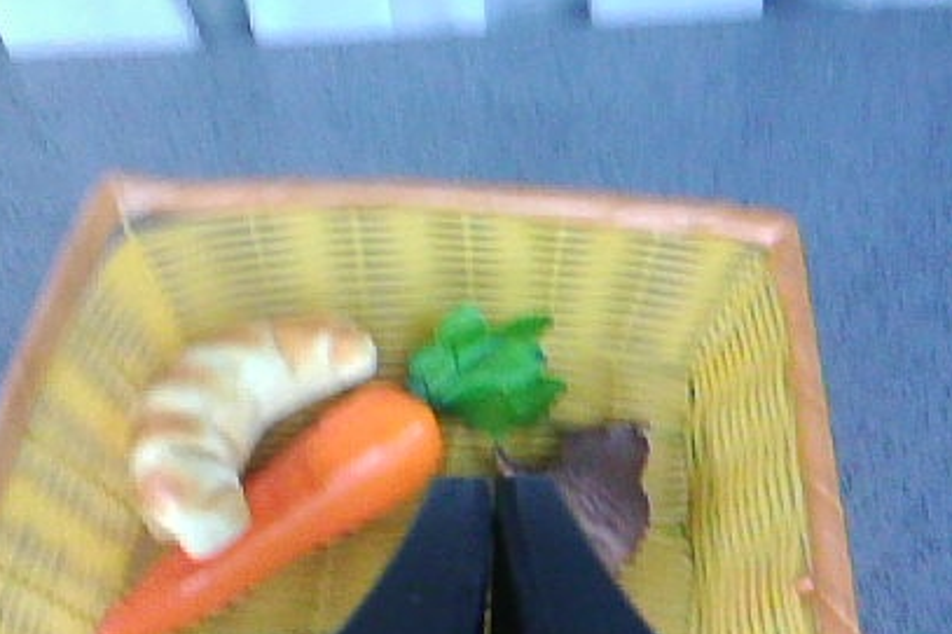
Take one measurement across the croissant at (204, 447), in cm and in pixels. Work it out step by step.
Physical span: about 10.2 cm
Opposite edges: (145, 521), (310, 318)
Apparent span = sqrt((310 - 145)^2 + (521 - 318)^2) = 262 px
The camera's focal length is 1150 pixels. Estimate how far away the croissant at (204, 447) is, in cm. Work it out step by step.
Depth = focal length * physical span / apparent span = 1150 * 10.2 / 262 = 44.8 cm
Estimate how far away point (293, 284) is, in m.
0.478
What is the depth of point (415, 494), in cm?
45.1
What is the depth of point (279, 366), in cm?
44.3
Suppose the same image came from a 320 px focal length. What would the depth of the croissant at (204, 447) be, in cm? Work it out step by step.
Depth = focal length * physical span / apparent span = 320 * 10.2 / 262 = 12.5 cm
